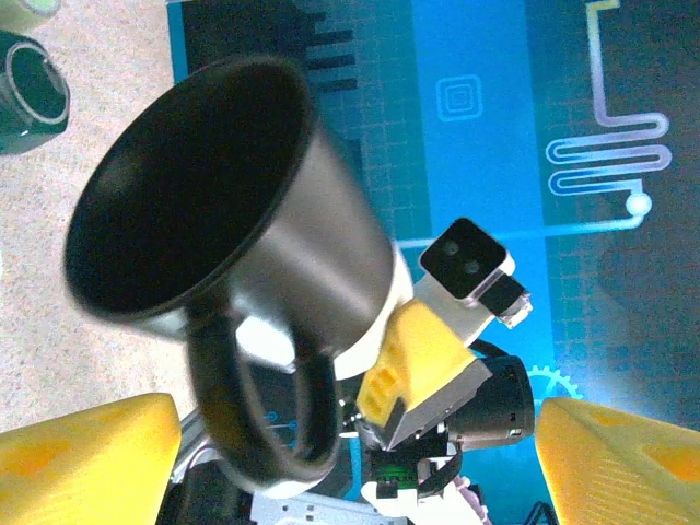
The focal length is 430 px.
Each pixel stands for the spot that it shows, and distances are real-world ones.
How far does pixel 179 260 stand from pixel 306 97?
7.4cm

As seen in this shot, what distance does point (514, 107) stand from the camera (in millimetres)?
726

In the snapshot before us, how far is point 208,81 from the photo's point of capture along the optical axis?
0.131 meters

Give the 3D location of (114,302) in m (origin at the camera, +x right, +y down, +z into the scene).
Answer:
(-0.060, 0.010, 0.107)

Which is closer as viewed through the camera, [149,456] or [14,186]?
[149,456]

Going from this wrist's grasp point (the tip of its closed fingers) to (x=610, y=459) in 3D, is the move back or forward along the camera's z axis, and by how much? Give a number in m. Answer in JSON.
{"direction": "back", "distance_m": 0.026}

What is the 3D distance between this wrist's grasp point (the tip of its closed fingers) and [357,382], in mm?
127

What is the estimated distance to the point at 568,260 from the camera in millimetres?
725

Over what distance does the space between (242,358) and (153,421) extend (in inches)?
0.83

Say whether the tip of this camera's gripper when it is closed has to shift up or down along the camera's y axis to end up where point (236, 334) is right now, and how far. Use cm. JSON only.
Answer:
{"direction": "up", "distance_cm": 1.8}

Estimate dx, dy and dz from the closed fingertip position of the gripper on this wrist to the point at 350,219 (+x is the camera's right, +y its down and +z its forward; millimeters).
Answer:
(-1, -45, 16)

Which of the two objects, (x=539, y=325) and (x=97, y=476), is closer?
(x=97, y=476)

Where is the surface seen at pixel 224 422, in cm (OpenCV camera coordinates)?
(-2.7, 3.4, 9.0)

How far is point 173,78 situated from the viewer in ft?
2.428

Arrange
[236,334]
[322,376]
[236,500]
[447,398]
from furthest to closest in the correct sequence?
[236,500]
[447,398]
[322,376]
[236,334]

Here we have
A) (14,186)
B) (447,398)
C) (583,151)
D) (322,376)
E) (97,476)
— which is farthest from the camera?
(583,151)

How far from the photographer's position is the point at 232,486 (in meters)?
0.435

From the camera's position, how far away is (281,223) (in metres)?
0.090

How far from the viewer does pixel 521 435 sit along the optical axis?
0.284 meters

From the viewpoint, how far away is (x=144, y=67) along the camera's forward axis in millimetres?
610

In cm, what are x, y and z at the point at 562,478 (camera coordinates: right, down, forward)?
(4.2, 4.2, 8.3)

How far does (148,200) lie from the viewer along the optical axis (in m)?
0.138

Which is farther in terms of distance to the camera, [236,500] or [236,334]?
[236,500]

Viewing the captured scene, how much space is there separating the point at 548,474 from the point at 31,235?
0.449 meters

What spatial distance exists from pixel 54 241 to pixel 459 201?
589mm

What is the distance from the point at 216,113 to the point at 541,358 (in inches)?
29.10

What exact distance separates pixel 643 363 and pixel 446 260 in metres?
0.662
